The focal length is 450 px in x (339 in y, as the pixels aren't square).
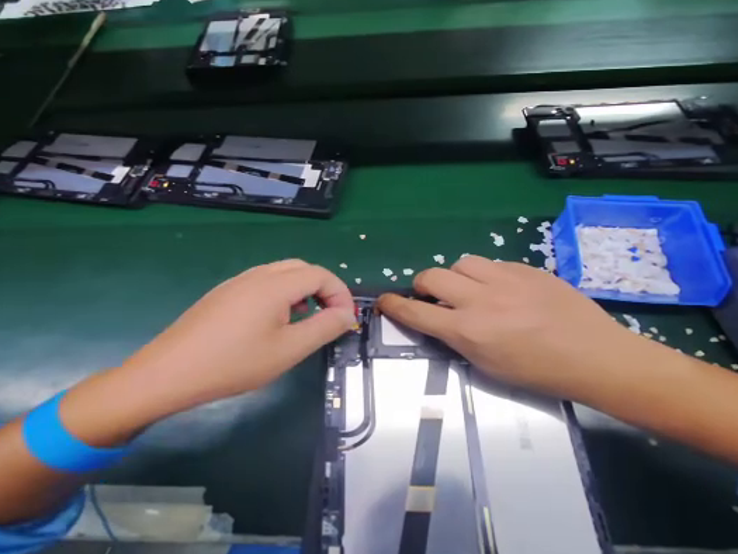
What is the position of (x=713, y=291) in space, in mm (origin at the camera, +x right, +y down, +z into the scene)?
(307, 15, 435)

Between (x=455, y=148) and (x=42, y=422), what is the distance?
55.6 centimetres

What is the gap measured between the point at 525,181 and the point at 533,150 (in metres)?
0.07

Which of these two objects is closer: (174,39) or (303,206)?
(303,206)

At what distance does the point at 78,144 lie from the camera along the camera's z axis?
575mm

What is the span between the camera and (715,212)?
0.56 m

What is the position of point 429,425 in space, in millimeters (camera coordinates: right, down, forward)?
(36, 120, 296)

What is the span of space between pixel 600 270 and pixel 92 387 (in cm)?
47.5

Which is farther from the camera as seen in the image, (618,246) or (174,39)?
(174,39)

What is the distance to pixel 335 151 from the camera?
56.3cm

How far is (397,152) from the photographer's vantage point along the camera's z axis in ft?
1.86

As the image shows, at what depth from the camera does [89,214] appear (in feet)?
1.72

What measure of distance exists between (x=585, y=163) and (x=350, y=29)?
1.831 feet

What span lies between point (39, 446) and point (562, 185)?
580mm

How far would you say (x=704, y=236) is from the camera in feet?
1.48

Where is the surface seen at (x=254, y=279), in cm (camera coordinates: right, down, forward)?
(-7.1, 0.2, 27.0)

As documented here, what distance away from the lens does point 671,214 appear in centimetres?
48.6

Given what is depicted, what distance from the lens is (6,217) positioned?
1.725ft

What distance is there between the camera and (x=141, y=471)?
0.40 m

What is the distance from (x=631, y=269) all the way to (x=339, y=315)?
0.36 metres
